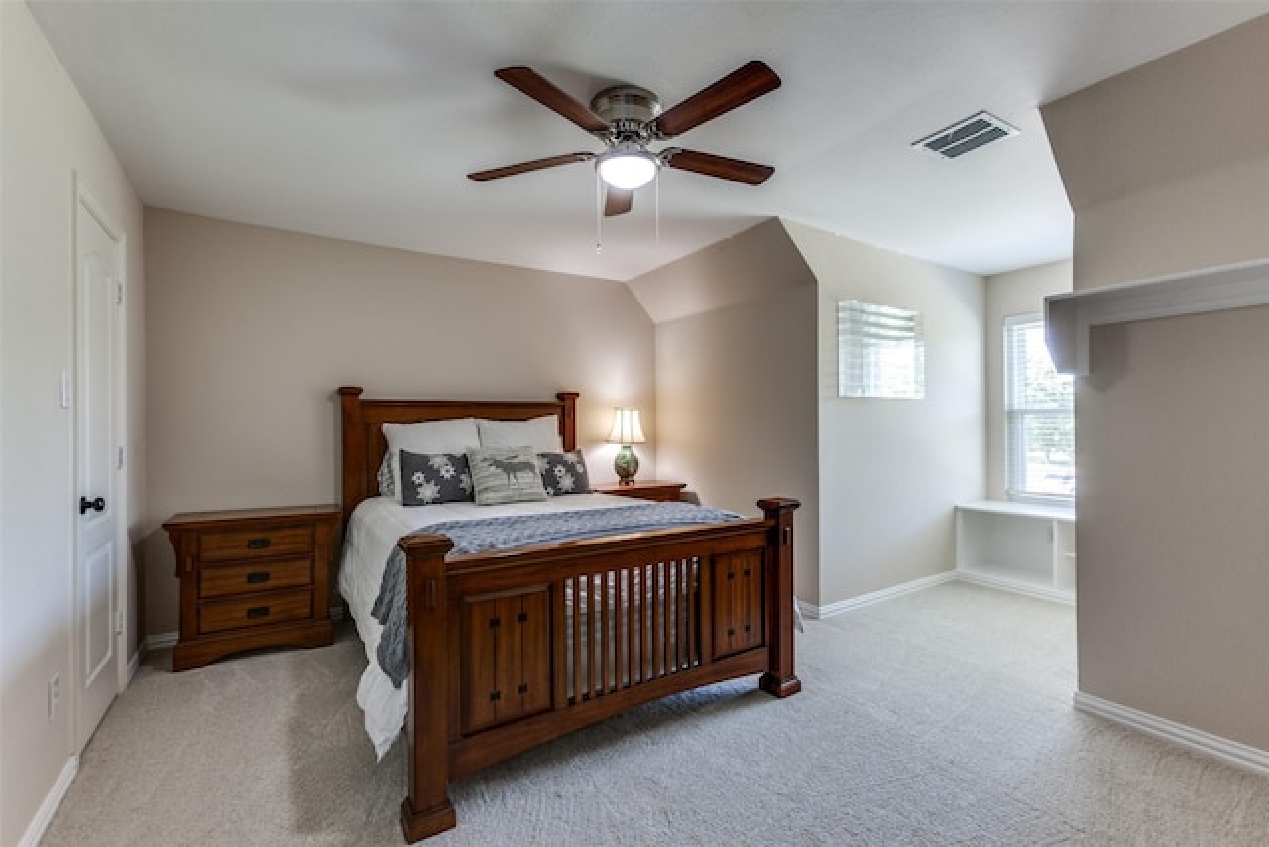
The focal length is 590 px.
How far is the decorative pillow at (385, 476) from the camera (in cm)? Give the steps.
Opposite edges: (384, 453), (389, 497)
Real size ~ 27.9 cm
Apparent size = sqrt((389 - 384)**2 + (497 - 453)**2) = 44 px
Distance = focal length * real size / apparent size = 590 * 27.9 / 44 = 374.1 cm
